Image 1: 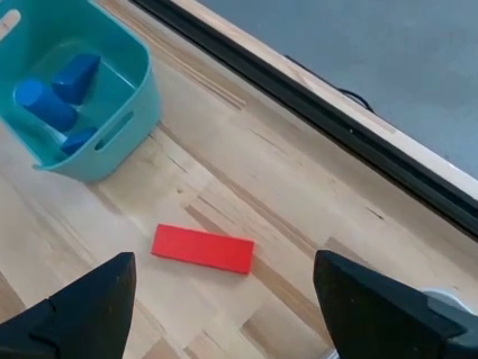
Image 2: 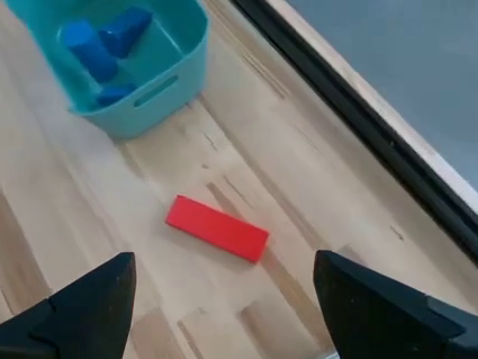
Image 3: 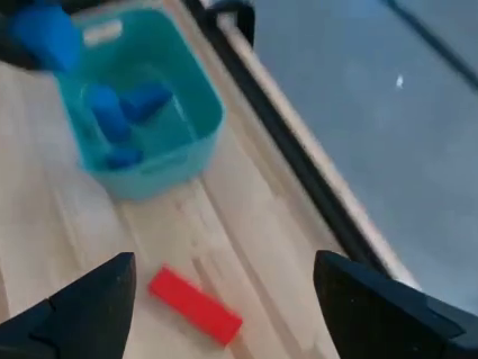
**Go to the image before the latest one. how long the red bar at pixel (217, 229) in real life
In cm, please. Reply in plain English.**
Around 9.3 cm long.

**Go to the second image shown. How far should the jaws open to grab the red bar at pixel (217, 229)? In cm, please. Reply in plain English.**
The red bar at pixel (217, 229): about 3.2 cm.

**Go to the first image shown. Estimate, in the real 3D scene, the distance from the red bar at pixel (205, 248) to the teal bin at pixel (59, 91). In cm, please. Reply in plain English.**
Around 24.2 cm.

